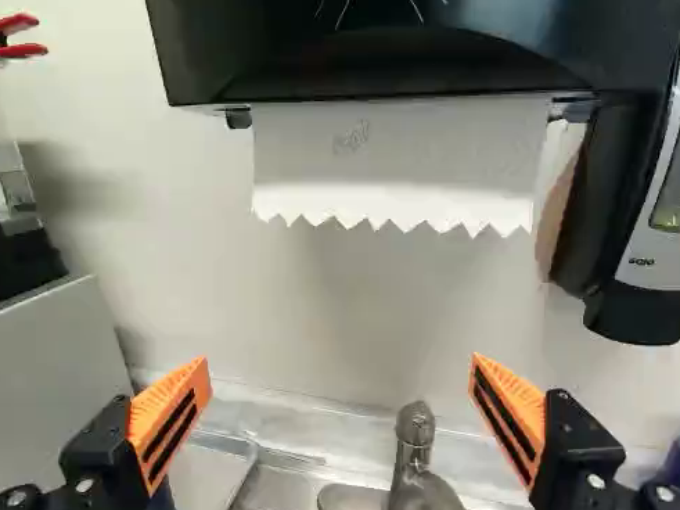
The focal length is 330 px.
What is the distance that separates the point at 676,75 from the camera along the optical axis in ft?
0.849

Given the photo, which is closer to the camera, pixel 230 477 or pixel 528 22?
pixel 528 22

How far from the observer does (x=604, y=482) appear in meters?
0.098

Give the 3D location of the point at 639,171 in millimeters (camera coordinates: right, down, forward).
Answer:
(252, -70, 286)

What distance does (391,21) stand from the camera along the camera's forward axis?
0.184 m

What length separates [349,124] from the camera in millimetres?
231

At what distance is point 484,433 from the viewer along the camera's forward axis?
1.558 ft

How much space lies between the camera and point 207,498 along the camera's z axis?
0.464 metres

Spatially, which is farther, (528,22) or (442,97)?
(442,97)

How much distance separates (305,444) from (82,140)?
590mm

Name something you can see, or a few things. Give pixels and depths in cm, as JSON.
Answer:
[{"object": "tray", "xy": [207, 481], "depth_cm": 49.1}, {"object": "faucet", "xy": [414, 476], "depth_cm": 34.5}, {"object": "towel dispenser", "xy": [394, 40], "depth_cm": 18.7}, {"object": "soap dispenser", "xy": [668, 268], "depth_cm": 29.0}]

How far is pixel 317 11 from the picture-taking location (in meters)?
0.190

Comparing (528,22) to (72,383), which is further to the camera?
(72,383)

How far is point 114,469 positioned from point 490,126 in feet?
0.824

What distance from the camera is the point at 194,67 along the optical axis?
8.57 inches

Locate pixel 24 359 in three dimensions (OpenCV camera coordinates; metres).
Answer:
(-0.388, 0.128, 0.388)

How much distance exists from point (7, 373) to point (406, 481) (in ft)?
1.630

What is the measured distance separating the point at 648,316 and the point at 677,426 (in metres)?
0.254
